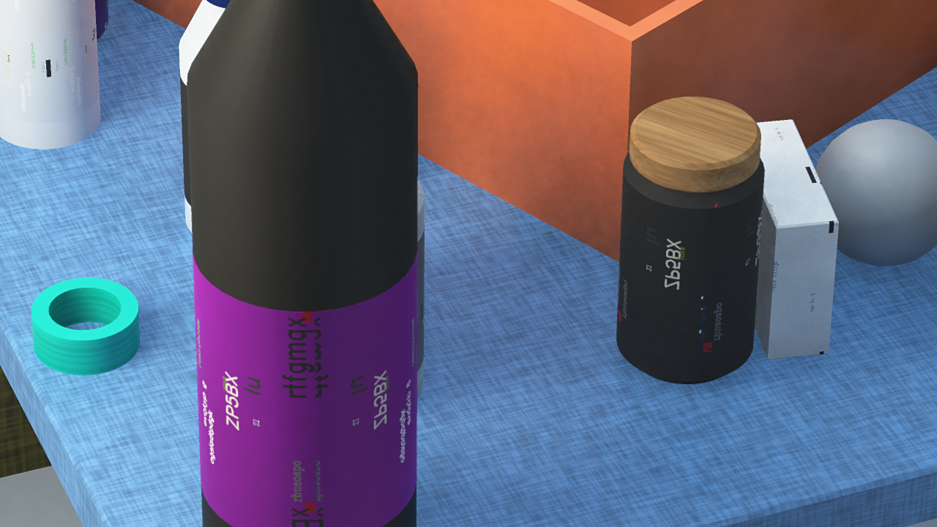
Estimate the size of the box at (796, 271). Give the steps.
Physical span ≈ 10.1 cm
Edges: (795, 357), (798, 132)
Apparent span = √((798 − 795)² + (357 − 132)²) = 225 px
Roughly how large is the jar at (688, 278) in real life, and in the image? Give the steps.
Physical span ≈ 12.6 cm
Edges: (683, 384), (697, 96)
Apparent span = √((697 − 683)² + (384 − 96)²) = 288 px
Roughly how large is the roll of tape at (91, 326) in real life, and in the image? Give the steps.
Physical span ≈ 4.7 cm
Edges: (32, 329), (139, 324)
Apparent span = √((139 − 32)² + (329 − 324)²) = 107 px
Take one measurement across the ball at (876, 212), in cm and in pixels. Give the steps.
Physical span ≈ 6.5 cm
Edges: (876, 120), (876, 265)
Apparent span = 265 − 120 = 145 px
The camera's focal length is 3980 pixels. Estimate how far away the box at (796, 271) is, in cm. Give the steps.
Distance from the camera = focal length × physical span ÷ apparent span = 3980 × 10.1 ÷ 225 = 178.7 cm
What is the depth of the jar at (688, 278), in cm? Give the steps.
Distance from the camera = focal length × physical span ÷ apparent span = 3980 × 12.6 ÷ 288 = 174.1 cm
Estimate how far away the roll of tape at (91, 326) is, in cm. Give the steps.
Distance from the camera = focal length × physical span ÷ apparent span = 3980 × 4.7 ÷ 107 = 174.8 cm
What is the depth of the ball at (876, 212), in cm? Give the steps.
Distance from the camera = focal length × physical span ÷ apparent span = 3980 × 6.5 ÷ 145 = 178.4 cm
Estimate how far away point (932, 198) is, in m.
1.777
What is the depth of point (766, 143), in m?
1.766
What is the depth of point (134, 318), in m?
1.744
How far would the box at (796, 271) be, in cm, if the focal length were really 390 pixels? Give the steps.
Distance from the camera = focal length × physical span ÷ apparent span = 390 × 10.1 ÷ 225 = 17.5 cm
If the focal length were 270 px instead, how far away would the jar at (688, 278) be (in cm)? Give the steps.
Distance from the camera = focal length × physical span ÷ apparent span = 270 × 12.6 ÷ 288 = 11.8 cm
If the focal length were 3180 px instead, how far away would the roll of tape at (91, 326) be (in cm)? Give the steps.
Distance from the camera = focal length × physical span ÷ apparent span = 3180 × 4.7 ÷ 107 = 139.7 cm
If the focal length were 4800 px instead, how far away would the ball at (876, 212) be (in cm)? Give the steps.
Distance from the camera = focal length × physical span ÷ apparent span = 4800 × 6.5 ÷ 145 = 215.2 cm
